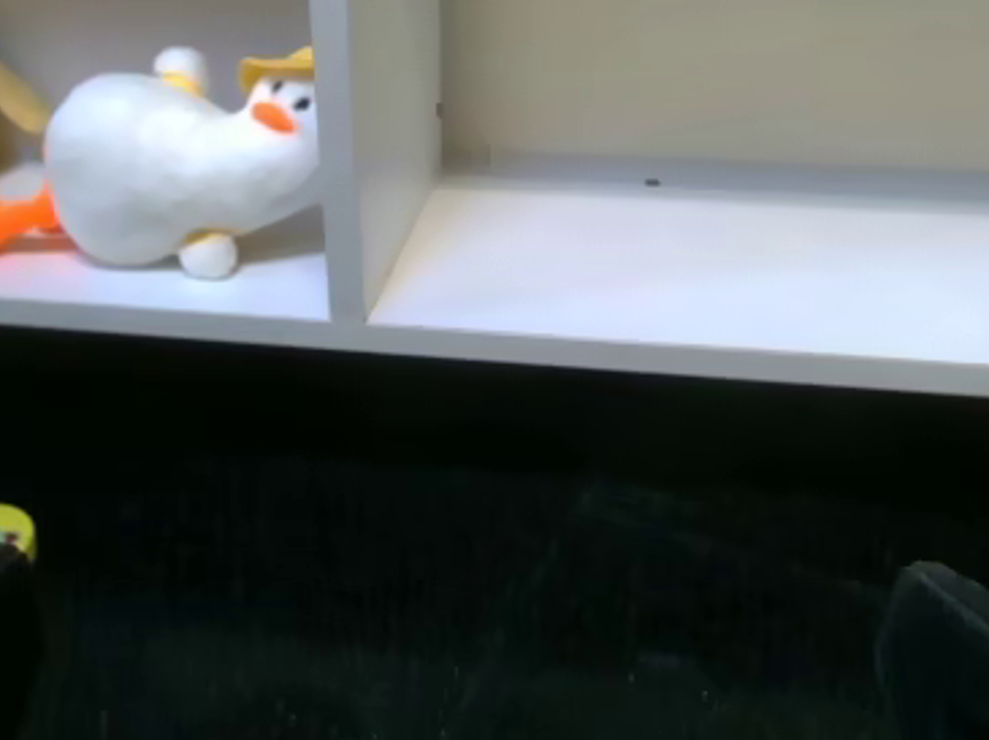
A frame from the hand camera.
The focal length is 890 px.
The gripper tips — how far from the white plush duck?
11 inches
